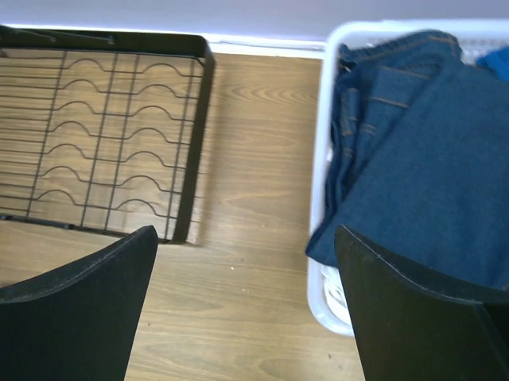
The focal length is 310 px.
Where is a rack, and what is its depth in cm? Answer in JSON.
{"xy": [103, 144], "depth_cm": 48.6}
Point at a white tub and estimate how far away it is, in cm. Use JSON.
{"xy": [319, 199], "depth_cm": 32.8}
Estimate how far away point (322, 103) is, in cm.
35.0
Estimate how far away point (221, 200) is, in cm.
45.0
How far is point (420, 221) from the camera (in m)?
0.30
